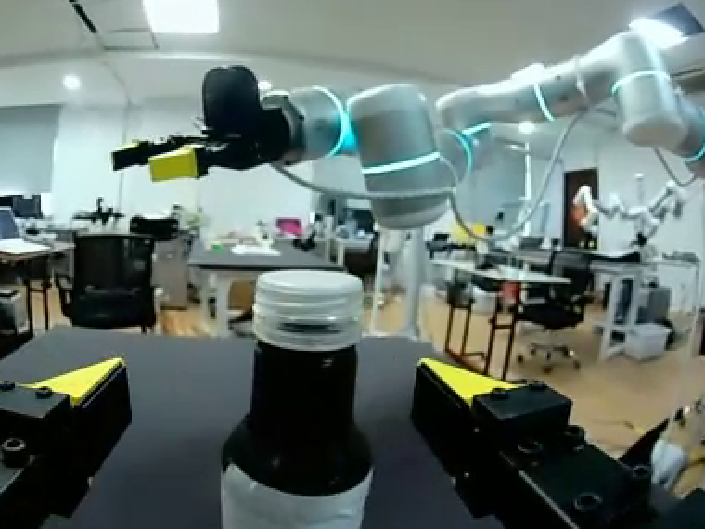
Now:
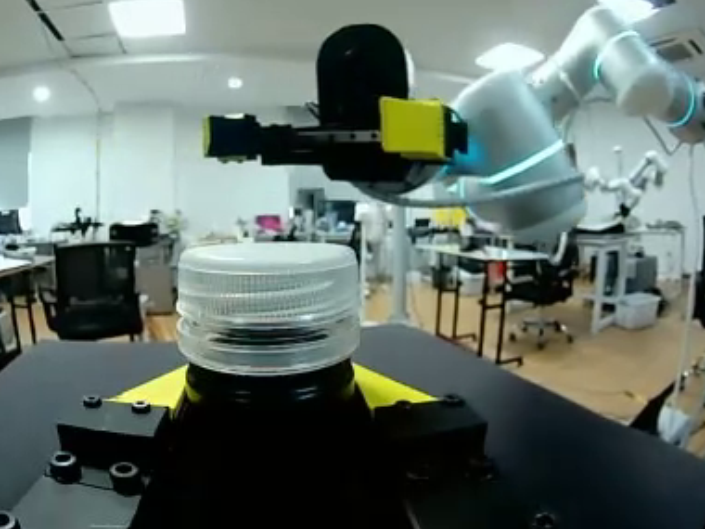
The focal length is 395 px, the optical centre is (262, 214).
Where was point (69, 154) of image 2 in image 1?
[95, 144]
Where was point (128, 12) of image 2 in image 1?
[163, 8]
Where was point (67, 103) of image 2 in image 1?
[97, 93]
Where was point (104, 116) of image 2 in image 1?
[133, 109]
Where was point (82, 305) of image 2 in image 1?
[97, 294]
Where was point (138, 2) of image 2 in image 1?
[172, 0]
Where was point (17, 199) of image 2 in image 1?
[40, 185]
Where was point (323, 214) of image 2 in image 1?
[343, 221]
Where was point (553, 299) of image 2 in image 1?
[564, 324]
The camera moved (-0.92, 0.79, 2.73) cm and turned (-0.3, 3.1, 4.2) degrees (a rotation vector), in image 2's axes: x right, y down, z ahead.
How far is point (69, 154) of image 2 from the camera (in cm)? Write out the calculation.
Match in image 1: (95, 144)
Lens distortion: too large to triangulate
Estimated depth ≈ 424.9 cm
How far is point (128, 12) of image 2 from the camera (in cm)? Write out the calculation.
Match in image 1: (163, 8)
Lens distortion: too large to triangulate
Estimated depth ≈ 246.4 cm
